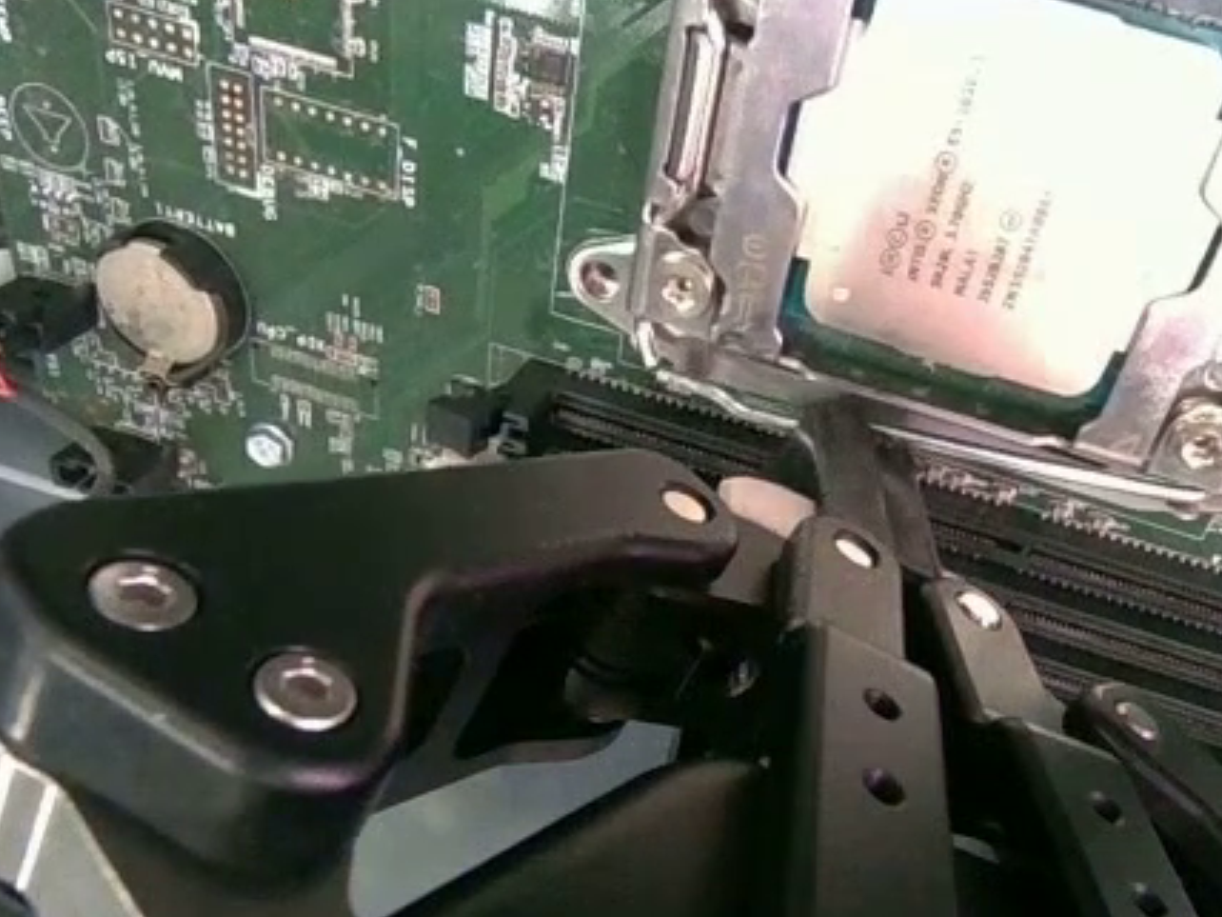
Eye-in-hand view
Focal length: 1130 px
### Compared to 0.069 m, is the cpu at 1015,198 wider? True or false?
False

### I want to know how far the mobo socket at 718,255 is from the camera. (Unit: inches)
It's 5.7 in away.

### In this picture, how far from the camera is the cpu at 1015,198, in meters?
Roughly 0.130 m.

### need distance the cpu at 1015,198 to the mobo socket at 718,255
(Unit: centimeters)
Roughly 3.7 cm.

